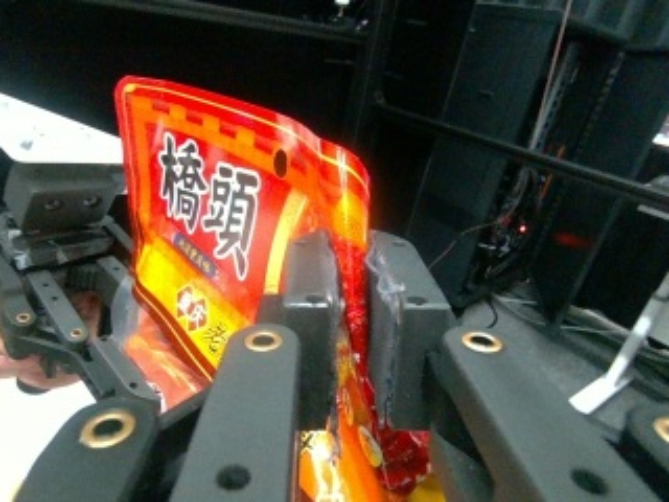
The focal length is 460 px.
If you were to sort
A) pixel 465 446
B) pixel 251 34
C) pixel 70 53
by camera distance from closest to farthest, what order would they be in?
pixel 465 446, pixel 70 53, pixel 251 34

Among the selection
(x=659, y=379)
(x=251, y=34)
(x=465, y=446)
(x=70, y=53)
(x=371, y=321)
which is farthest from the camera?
(x=659, y=379)

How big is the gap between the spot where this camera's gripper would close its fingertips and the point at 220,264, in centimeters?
5.4

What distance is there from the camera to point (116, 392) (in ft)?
0.568

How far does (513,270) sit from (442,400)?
2.257 meters

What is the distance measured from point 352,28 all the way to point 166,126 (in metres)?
1.462

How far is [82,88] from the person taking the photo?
104.3 centimetres

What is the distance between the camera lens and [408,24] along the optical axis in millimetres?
1550

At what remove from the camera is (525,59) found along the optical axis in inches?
58.37

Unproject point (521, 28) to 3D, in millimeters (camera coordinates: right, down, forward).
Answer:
(582, -697, 1460)

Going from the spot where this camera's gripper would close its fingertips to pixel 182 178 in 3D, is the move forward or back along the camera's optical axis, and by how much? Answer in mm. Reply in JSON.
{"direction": "forward", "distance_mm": 38}

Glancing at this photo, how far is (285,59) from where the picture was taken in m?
1.376

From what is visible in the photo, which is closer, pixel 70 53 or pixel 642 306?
pixel 70 53

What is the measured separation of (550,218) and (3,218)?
2206 millimetres

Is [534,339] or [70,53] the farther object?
[534,339]

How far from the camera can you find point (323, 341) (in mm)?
78

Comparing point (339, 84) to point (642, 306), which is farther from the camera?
point (642, 306)

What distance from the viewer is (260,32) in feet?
4.197

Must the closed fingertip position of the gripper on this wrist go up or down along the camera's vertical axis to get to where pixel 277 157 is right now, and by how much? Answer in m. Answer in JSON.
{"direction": "up", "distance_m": 0.031}

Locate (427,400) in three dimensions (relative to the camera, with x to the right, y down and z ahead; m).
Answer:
(0.016, 0.026, 0.080)

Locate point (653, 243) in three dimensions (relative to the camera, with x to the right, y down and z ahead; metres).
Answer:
(1.262, -0.029, 1.895)

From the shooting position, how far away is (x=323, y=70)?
1.483 meters

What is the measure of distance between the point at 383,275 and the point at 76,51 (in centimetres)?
118.8

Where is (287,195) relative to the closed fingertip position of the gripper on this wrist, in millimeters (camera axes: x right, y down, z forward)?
(-13, -21, 8)

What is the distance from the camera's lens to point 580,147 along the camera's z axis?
6.446 feet

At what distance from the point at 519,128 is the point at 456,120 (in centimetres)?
21.5

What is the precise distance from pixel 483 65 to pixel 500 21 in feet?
0.445
